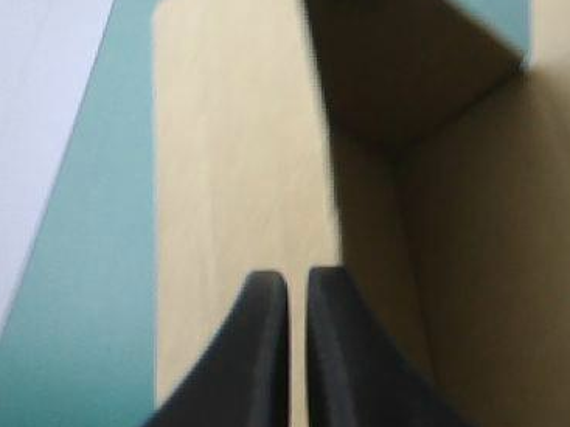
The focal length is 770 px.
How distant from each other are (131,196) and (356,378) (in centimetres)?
53.7

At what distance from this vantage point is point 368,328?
3.84 inches

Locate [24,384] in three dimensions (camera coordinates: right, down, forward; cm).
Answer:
(-19.6, 12.7, 60.3)

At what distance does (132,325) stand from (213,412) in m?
0.486

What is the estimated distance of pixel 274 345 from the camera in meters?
0.094

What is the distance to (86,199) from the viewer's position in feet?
2.109

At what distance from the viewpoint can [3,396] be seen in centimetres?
61.4

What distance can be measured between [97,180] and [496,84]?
1.240 ft

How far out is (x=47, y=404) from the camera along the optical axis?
578mm

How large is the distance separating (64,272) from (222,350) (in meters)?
0.558

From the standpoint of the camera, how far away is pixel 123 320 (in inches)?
22.02

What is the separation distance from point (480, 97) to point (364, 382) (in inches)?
12.54

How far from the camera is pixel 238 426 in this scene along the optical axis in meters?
0.078

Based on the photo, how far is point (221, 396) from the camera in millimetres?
83

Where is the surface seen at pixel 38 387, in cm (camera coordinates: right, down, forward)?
(-18.2, 12.7, 59.1)

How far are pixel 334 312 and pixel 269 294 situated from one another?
0.011 meters

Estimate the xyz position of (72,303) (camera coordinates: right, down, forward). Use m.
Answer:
(-0.162, 0.068, 0.602)

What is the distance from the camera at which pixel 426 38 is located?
0.337m
